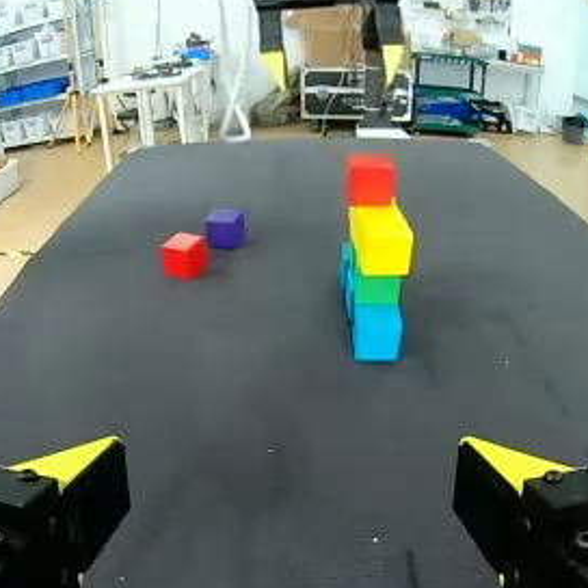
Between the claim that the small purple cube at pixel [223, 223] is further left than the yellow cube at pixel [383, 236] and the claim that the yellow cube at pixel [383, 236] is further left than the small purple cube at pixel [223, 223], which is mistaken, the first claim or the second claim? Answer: The second claim.
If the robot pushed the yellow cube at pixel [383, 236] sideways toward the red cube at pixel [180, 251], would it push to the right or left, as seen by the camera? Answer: Left.
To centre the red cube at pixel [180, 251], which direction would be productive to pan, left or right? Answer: Left.
